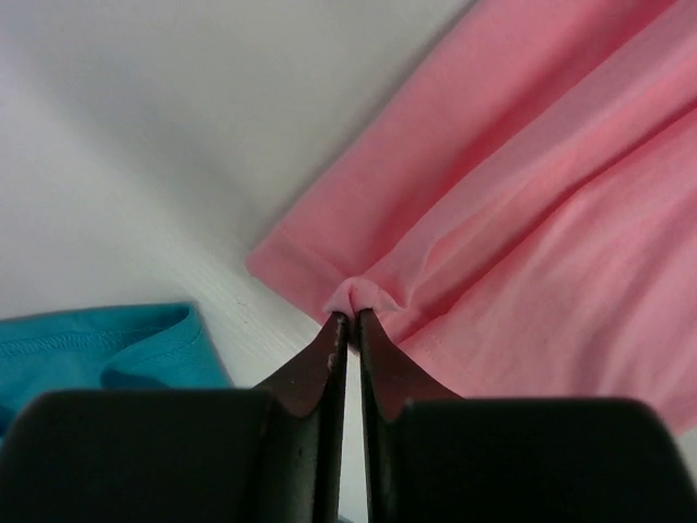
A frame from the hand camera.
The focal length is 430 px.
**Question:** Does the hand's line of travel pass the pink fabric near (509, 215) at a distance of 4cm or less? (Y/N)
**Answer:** N

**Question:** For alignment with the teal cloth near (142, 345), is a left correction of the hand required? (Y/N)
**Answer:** Y

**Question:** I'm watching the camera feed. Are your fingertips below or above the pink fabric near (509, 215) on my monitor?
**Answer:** Below

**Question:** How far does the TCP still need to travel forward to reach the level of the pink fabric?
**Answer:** About 3.7cm

